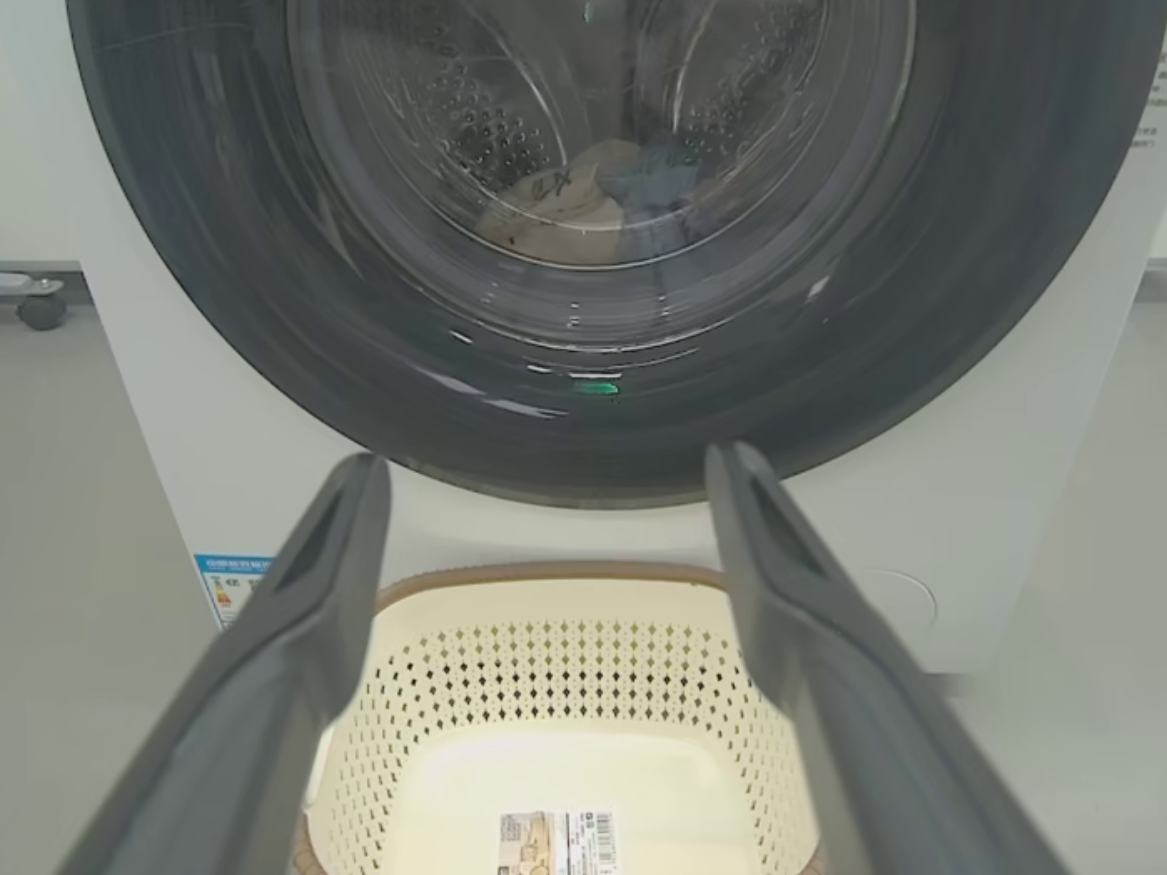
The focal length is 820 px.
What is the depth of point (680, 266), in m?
0.48
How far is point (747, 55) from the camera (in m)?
0.43
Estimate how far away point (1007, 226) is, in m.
0.39
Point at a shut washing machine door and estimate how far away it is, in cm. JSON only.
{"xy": [179, 72], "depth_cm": 39.2}
